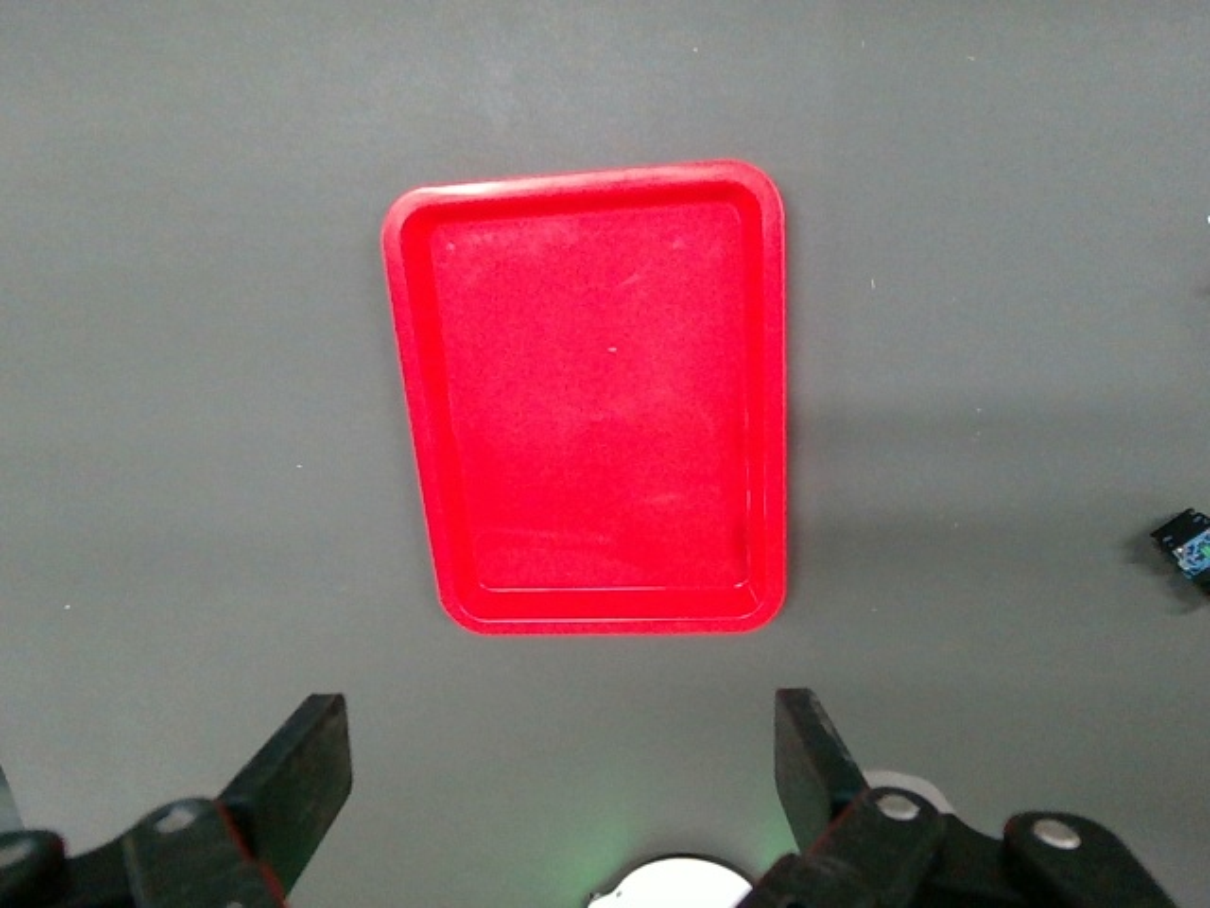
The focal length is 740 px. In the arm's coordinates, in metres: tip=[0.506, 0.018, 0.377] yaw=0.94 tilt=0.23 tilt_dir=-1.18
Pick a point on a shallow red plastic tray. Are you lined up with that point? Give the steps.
Shallow red plastic tray: pixel (418, 379)
Going straight down, the gripper lands at: (660, 400)
Gap right in the image ≈ -0.170 m
Gap up in the image ≈ 0.019 m
Image right, in the arm's axes = (cos(yaw), sin(yaw)) = (cos(0.94), sin(0.94)) = (0.590, 0.808)
Image up, in the arm's axes = (-sin(yaw), cos(yaw)) = (-0.808, 0.590)
Move = gap right * image right + gap up * image up = -0.170 * (0.590, 0.808) + 0.019 * (-0.808, 0.590) = (-0.116, -0.126) m
Target = tip + move = (0.506, 0.018) + (-0.116, -0.126) = (0.390, -0.108) m
Length of the move = sqrt((-0.116)^2 + (-0.126)^2) = 0.171 m
Lined up (within 0.02 m)? 0.171 >= 0.02, so no
